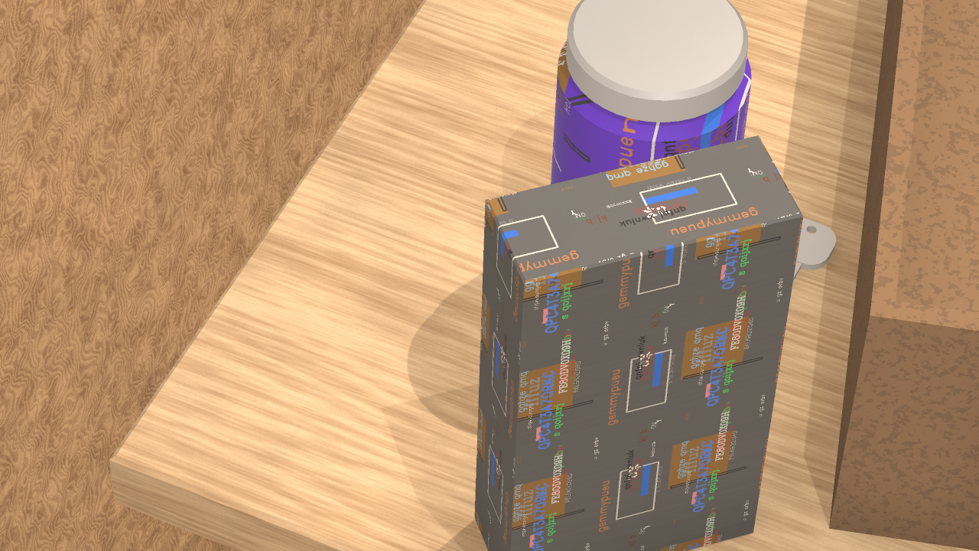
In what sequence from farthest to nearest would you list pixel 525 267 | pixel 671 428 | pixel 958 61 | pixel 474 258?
1. pixel 958 61
2. pixel 474 258
3. pixel 671 428
4. pixel 525 267

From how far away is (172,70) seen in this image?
4.523 feet

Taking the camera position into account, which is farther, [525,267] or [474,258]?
[474,258]

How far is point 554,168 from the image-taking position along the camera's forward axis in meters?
1.074

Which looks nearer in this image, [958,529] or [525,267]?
[525,267]

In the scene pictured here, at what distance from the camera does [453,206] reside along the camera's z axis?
3.753 ft

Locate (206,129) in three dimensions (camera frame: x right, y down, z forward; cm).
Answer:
(-14.2, -7.3, 144.6)

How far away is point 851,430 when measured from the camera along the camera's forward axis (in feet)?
3.282

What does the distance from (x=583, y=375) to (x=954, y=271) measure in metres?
0.243

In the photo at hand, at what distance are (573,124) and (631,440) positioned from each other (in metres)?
0.130

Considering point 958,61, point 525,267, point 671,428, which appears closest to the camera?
point 525,267

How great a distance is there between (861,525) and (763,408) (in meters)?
0.082

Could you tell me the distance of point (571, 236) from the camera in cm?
90.3

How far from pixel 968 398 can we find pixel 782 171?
207mm

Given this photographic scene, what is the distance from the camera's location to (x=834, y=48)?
120.8cm

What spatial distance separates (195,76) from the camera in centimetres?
140.9

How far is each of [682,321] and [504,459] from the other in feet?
0.281

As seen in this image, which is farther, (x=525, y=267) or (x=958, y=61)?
(x=958, y=61)

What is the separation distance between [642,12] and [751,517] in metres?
0.186

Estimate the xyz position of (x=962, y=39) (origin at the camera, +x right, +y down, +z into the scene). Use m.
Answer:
(0.199, -0.099, 1.209)

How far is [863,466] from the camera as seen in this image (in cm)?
101.4

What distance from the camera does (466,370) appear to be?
1089 mm

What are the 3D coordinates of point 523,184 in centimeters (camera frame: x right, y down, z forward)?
(1.4, -3.6, 115.2)
